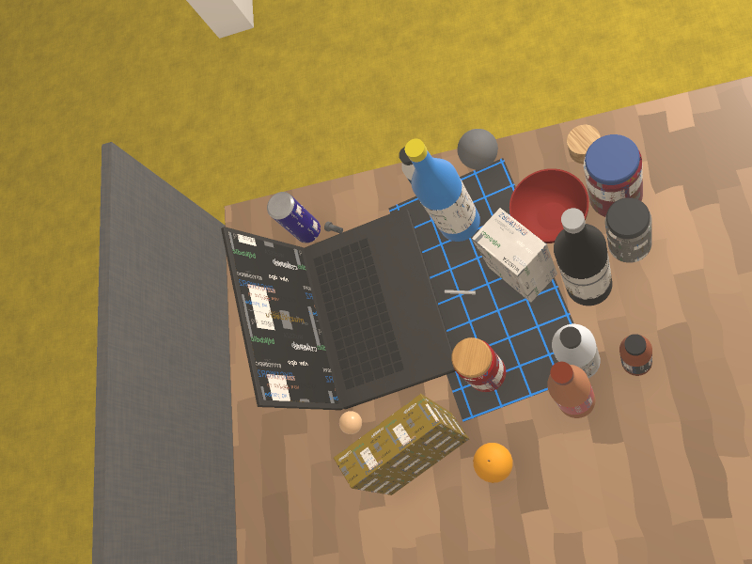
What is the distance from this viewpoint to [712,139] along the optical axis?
4.379ft

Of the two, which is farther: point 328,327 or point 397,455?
point 328,327

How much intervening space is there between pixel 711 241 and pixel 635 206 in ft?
0.559

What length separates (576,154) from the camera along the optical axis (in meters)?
1.368

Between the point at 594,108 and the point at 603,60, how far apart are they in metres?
0.166

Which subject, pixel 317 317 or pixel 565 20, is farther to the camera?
pixel 565 20

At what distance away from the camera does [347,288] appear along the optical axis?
1.455 meters

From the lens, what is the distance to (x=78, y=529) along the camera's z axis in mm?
2539

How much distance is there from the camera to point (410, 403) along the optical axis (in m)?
1.158

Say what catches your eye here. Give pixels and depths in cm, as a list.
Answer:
- bottle [576,348]: 115.6 cm
- jar [478,365]: 121.1 cm

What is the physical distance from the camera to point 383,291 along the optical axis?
56.33 inches

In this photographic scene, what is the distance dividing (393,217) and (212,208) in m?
1.418

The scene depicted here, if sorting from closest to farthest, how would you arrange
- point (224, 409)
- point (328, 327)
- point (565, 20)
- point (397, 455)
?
1. point (397, 455)
2. point (328, 327)
3. point (224, 409)
4. point (565, 20)

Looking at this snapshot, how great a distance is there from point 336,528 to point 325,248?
50.7 centimetres

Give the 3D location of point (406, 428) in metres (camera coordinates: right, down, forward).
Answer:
(0.044, 0.213, 1.149)

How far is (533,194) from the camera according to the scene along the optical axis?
138.8 cm

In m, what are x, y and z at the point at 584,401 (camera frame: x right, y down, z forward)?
(0.306, 0.176, 1.162)

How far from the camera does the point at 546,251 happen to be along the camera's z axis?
1.235 meters
